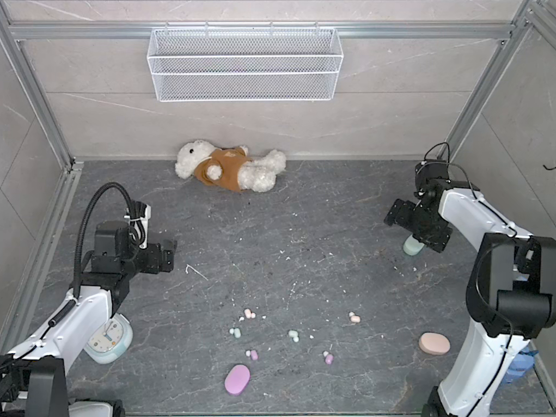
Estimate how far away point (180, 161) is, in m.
1.150
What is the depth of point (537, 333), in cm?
53.8
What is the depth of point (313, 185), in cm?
116.9
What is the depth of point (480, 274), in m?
0.554
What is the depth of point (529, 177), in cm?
94.7
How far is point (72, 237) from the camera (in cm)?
105.7
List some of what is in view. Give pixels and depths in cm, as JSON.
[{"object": "white wire mesh basket", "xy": [203, 69], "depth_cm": 95.8}, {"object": "white teddy bear brown hoodie", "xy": [232, 166], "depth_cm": 109.2}, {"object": "pink earbud case", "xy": [430, 342], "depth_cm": 85.6}, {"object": "purple earbud case", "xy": [238, 378], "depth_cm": 80.8}]
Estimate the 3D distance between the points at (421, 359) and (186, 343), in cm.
51.1
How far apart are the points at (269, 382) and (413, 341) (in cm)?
33.3
